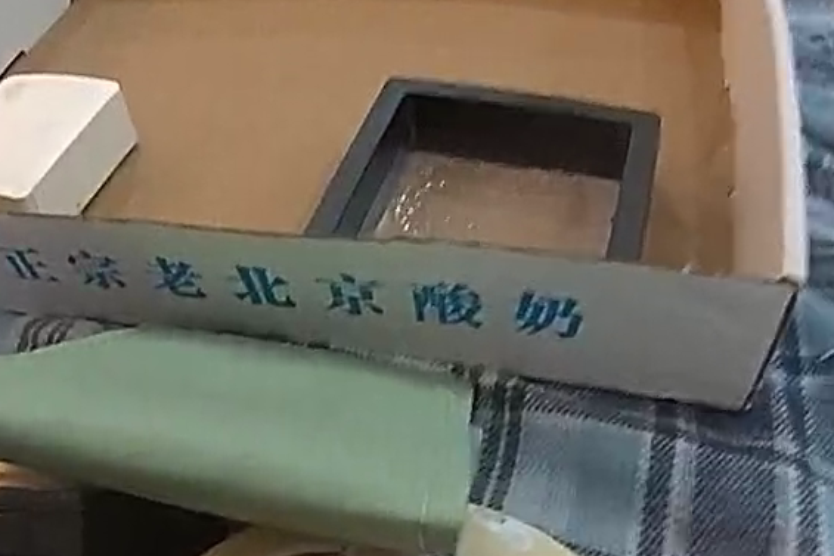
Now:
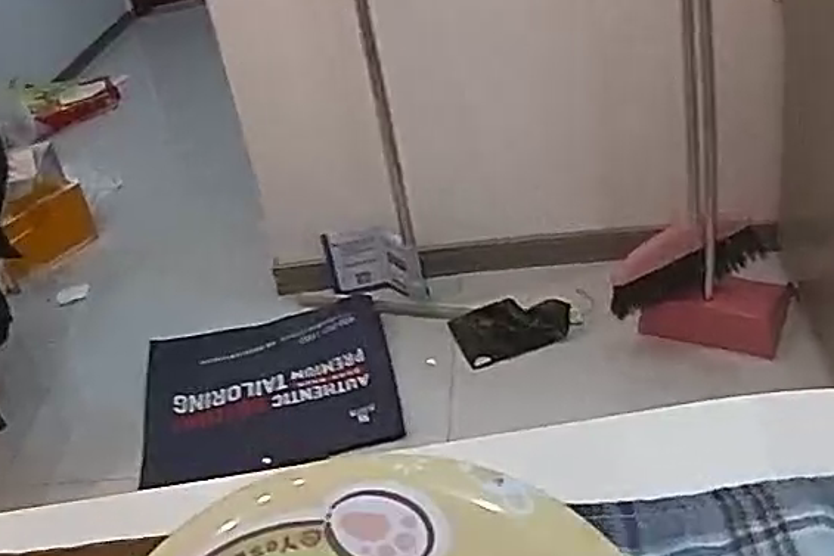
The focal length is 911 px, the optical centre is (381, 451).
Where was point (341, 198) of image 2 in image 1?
out of view
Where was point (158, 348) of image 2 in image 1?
hidden
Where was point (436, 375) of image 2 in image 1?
hidden
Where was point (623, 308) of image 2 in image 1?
hidden
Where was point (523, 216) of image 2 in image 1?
out of view
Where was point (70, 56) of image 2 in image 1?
out of view
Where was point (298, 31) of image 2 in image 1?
out of view
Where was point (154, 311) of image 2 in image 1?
hidden
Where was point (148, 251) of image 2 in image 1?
out of view
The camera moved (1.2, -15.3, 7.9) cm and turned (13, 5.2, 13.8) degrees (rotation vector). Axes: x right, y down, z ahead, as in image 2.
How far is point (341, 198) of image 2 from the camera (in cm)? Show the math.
Match in image 1: out of view, so can't triangulate
Estimated depth ≈ 160.7 cm
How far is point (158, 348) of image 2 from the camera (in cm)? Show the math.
Match in image 1: hidden, so can't triangulate
Estimated depth ≈ 168.9 cm
